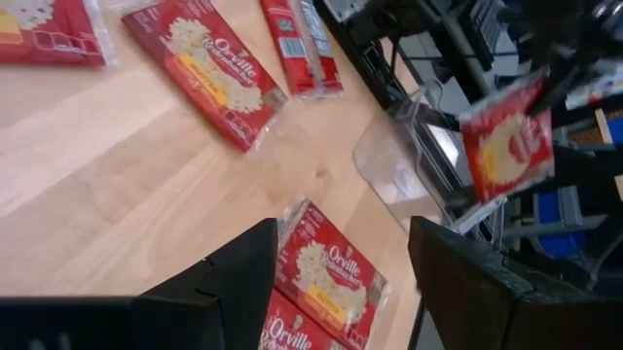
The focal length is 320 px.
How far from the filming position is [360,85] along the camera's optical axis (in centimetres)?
52.2

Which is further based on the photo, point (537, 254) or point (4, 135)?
point (537, 254)

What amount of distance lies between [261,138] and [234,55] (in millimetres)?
95

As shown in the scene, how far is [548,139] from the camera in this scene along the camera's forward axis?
37.5 cm

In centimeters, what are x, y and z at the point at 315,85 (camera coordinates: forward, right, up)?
(42.6, 0.3, 12.6)

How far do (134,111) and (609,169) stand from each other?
60.6cm

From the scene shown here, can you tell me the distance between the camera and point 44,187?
21.4 cm

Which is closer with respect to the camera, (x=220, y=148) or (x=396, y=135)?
(x=220, y=148)

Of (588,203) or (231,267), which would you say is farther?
(588,203)

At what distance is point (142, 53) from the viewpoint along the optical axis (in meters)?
0.29

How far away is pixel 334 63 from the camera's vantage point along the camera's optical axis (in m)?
0.47

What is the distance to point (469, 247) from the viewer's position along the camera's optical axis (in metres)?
0.08

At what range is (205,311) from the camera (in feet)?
0.17

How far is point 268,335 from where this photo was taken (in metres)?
0.28

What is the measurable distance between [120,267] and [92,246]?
0.02 m

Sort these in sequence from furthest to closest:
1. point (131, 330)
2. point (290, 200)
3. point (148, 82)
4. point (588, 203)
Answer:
point (588, 203) → point (290, 200) → point (148, 82) → point (131, 330)

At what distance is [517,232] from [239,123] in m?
2.71

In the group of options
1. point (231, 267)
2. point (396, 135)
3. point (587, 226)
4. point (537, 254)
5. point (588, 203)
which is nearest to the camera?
point (231, 267)

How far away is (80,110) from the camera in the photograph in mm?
241

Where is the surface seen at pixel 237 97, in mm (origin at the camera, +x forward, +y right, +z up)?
(329, -80, 84)

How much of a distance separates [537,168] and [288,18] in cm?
37.7

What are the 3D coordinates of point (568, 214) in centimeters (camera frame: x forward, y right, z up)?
(220.1, 180.1, -25.6)

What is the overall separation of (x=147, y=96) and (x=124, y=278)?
155mm
